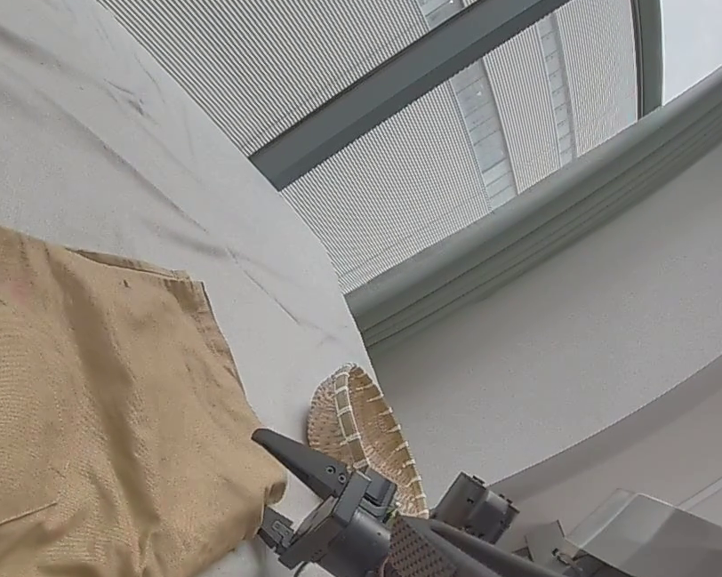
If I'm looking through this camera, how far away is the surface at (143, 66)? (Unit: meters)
0.836 meters.

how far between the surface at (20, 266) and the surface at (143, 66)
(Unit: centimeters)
79.7 centimeters.

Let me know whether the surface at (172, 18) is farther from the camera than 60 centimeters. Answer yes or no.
Yes.

